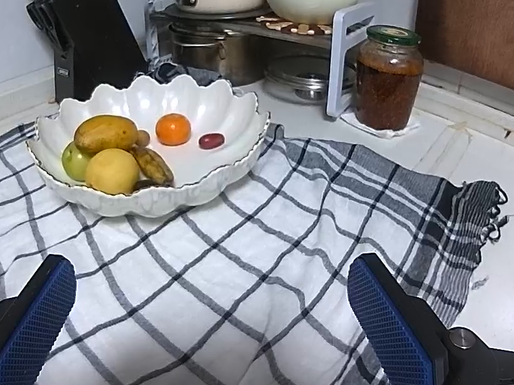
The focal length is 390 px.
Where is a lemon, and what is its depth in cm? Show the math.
Position in the image: (112, 170)
Opposite edges: (88, 163), (139, 180)
Size in the image = sqrt((139 - 88)^2 + (180 - 163)^2) = 54 px
Real size ≈ 5.5 cm
Depth = focal length * real size / size in the image = 390 * 5.5 / 54 = 39.7 cm
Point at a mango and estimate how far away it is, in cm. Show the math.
Position in the image: (105, 133)
Opposite edges: (73, 138), (136, 128)
Size in the image = sqrt((136 - 73)^2 + (138 - 128)^2) = 64 px
Real size ≈ 7.2 cm
Depth = focal length * real size / size in the image = 390 * 7.2 / 64 = 43.9 cm
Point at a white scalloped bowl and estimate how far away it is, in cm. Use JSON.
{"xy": [237, 108], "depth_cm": 50.9}
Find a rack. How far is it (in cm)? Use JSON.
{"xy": [344, 62], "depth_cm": 53.6}
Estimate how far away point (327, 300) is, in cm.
29.7
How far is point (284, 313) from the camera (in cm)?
27.9
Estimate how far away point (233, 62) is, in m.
0.677
